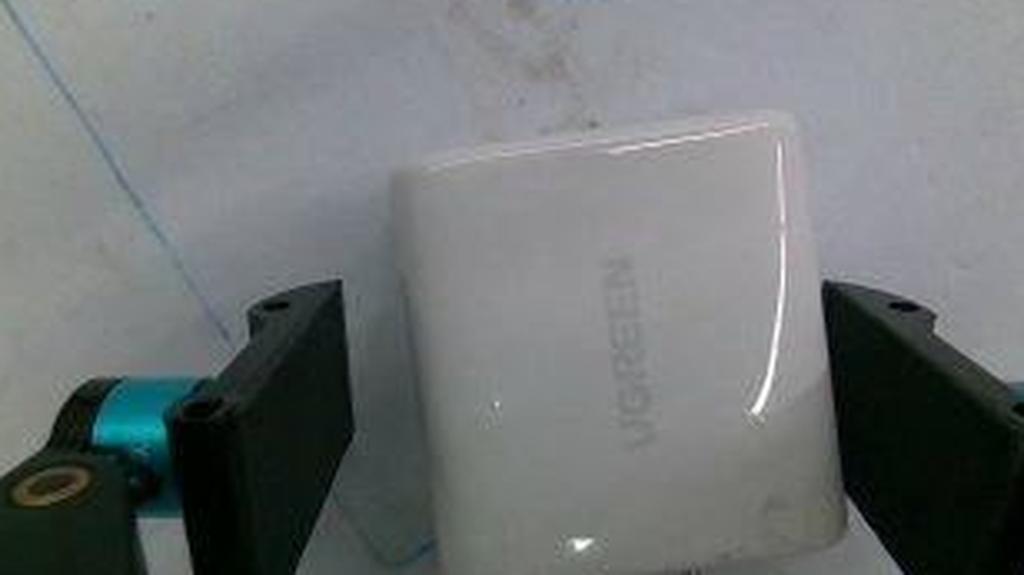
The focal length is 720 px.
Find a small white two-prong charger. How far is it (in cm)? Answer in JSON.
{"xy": [610, 274], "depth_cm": 7.7}
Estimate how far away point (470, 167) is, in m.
0.08
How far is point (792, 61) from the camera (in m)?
0.10
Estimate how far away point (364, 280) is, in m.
0.10
